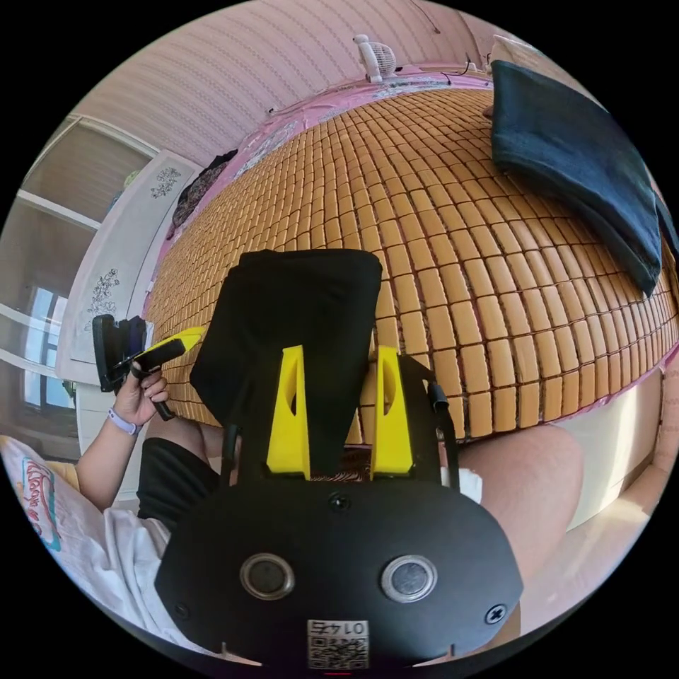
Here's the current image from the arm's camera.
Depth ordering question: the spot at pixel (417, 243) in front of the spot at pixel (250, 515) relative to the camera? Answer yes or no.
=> no
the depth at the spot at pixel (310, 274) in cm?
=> around 24.2 centimetres
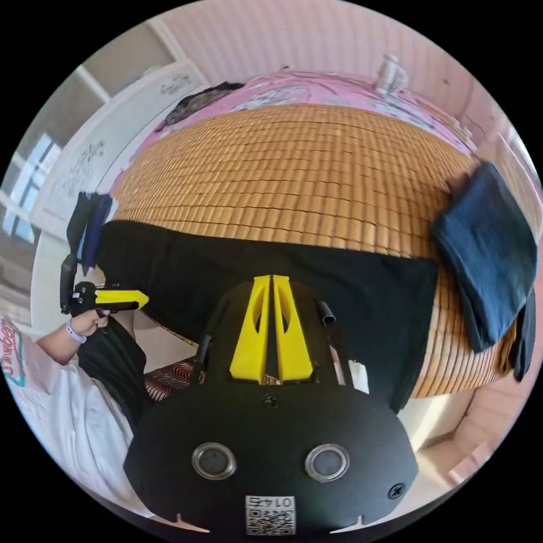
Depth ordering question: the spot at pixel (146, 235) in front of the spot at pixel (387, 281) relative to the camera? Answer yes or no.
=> no
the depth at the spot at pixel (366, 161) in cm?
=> around 27.0 centimetres
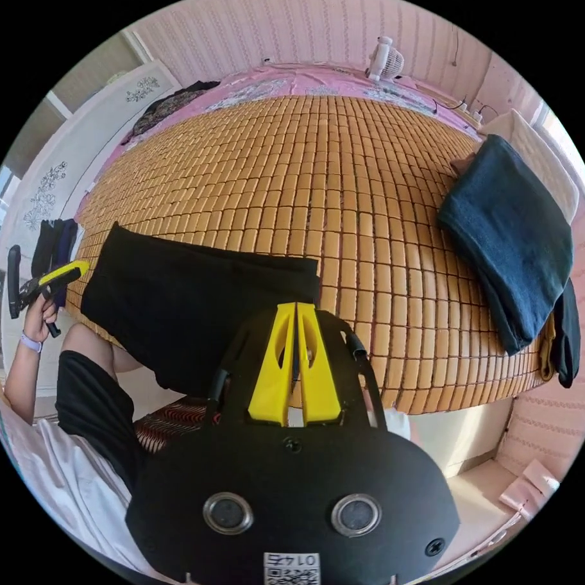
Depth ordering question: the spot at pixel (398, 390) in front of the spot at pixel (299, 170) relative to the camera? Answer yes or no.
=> yes
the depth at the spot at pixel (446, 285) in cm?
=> around 22.3 centimetres
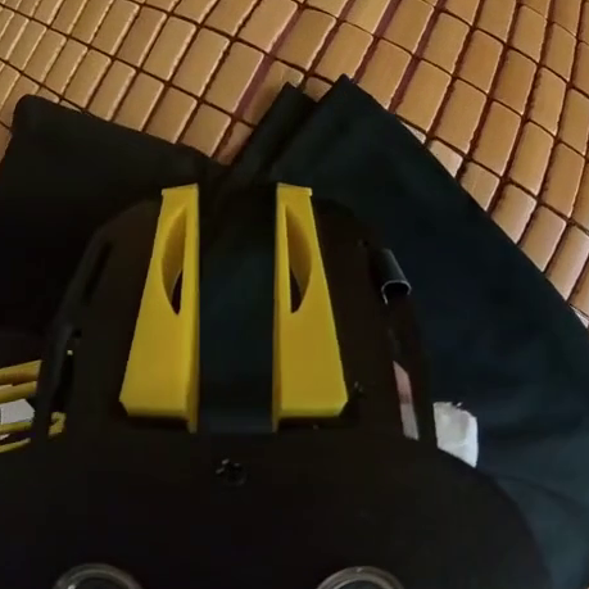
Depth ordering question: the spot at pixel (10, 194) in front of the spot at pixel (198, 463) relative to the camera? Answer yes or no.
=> no
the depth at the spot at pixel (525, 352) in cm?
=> around 19.7 centimetres
